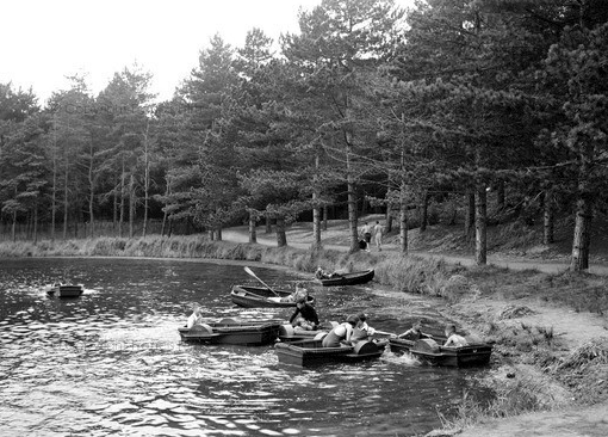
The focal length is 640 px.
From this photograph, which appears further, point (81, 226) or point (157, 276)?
point (81, 226)

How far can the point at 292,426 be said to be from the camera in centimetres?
1249

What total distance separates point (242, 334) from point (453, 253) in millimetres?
22254

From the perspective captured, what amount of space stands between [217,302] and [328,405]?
1781cm

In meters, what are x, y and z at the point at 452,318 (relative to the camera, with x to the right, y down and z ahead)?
(5.75, 3.86, 24.65)

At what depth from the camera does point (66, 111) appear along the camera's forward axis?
74.2 metres

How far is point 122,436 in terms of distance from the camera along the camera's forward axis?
40.2 feet

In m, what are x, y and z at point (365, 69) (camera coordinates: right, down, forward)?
(3.94, -9.52, 41.12)

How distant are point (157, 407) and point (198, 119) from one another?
51097 millimetres

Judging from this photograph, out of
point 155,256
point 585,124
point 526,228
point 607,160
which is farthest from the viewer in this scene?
point 155,256

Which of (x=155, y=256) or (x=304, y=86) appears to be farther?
(x=155, y=256)

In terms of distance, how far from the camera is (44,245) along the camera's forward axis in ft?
216

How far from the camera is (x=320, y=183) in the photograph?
4110 centimetres

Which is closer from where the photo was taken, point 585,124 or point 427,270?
point 585,124

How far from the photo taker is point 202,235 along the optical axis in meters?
66.6

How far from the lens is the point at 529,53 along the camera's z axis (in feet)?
78.8

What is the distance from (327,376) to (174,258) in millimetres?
43643

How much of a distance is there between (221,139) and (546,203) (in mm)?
29929

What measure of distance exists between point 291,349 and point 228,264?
33975 mm

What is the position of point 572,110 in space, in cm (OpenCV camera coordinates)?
(835, -335, 1968)

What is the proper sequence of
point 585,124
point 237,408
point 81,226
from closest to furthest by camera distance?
point 237,408, point 585,124, point 81,226

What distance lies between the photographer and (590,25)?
24.2 meters

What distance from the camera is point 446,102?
24.2 m
